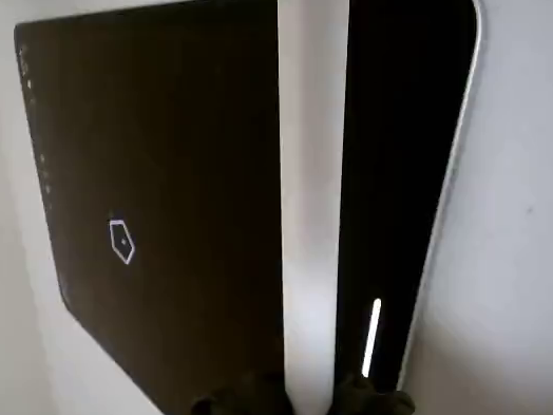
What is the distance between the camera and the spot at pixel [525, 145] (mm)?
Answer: around 92 mm
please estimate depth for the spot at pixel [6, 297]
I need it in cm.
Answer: around 37.0 cm
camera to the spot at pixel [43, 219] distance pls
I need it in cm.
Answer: around 30.9 cm
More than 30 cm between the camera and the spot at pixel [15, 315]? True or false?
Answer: true
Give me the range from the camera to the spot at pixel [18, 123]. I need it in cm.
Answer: around 29.8 cm
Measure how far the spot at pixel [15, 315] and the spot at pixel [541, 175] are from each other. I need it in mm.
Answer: around 472 mm
